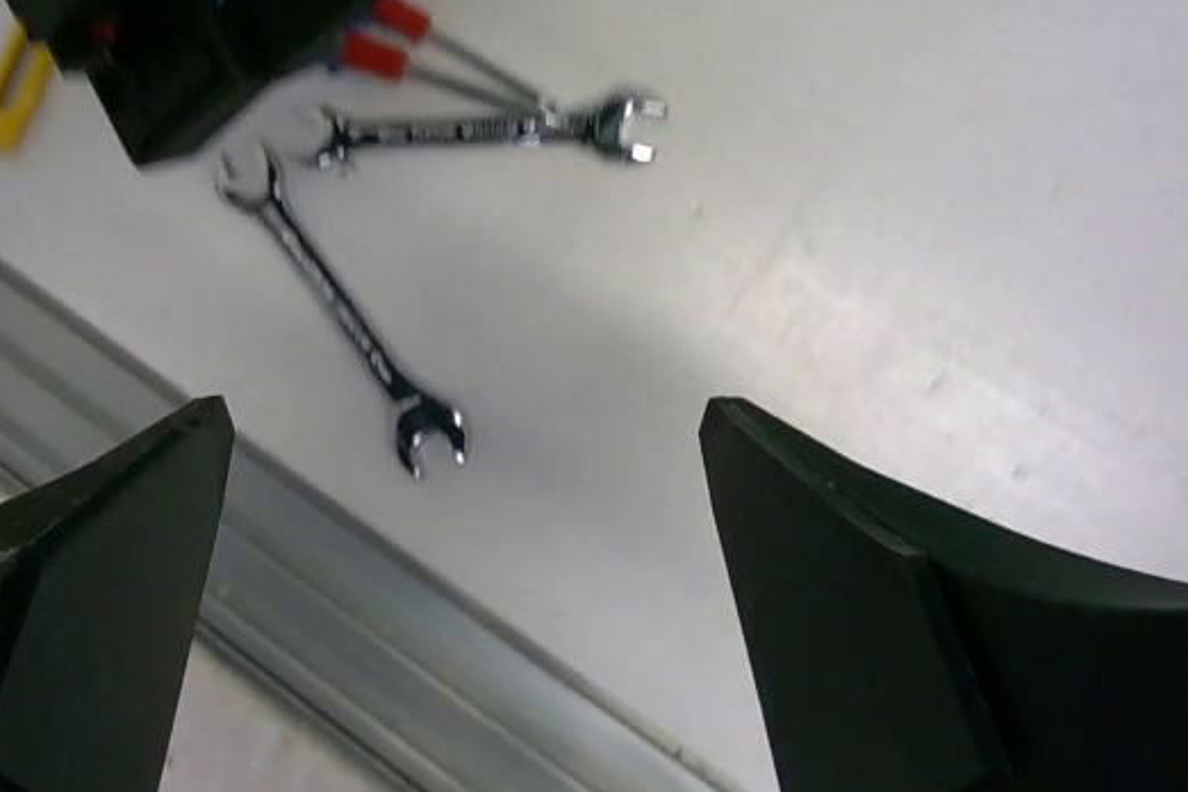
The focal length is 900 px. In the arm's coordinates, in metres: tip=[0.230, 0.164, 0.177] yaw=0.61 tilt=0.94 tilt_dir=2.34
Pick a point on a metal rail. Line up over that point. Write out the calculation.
Metal rail: pixel (80, 408)
Going straight down, the gripper lands at: (582, 379)
Error right in the image ≈ -0.217 m
Error up in the image ≈ -0.012 m
Image right, in the arm's axes = (cos(yaw), sin(yaw)) = (cos(0.61), sin(0.61)) = (0.820, 0.573)
Image up, in the arm's axes = (-sin(yaw), cos(yaw)) = (-0.573, 0.820)
Move = error right · image right + error up · image up = -0.217 · (0.820, 0.573) + (-0.012) · (-0.573, 0.820) = (-0.171, -0.134) m
Target = tip + move = (0.230, 0.164) + (-0.171, -0.134) = (0.059, 0.030) m
Distance to move = √((-0.171)² + (-0.134)²) = 0.217 m
Already lined up (within 0.02 m)? 0.217 ≥ 0.02, so no
